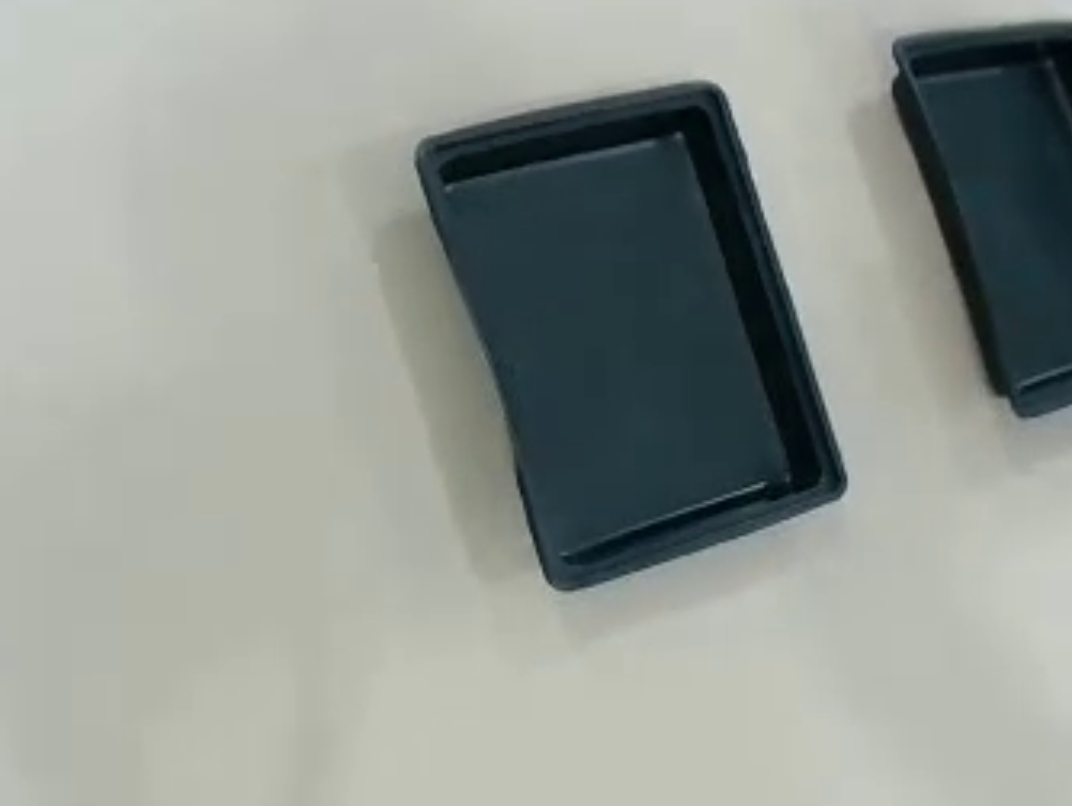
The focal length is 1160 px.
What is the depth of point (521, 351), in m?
0.478
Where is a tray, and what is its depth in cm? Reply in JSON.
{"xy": [601, 223], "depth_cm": 48.8}
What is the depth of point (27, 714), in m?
0.427
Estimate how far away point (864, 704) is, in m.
0.515
